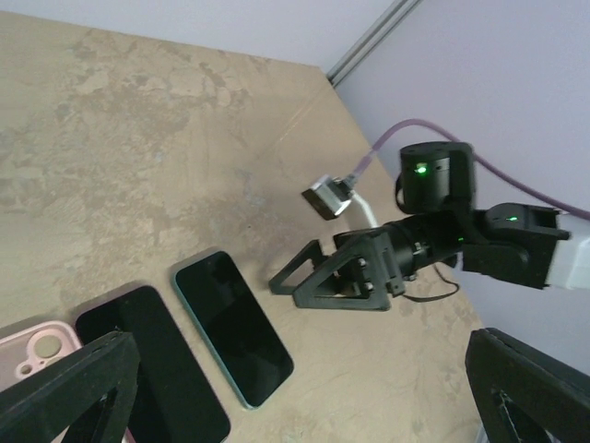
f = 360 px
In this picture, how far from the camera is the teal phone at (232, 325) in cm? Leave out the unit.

34.6

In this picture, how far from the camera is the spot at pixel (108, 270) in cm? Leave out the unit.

30.6

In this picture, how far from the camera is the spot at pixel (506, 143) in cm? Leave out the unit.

66.5

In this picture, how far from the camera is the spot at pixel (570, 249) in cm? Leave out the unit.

29.8

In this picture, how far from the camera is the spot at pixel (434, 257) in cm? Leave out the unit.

36.3

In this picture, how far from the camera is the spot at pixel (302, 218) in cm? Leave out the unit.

50.4

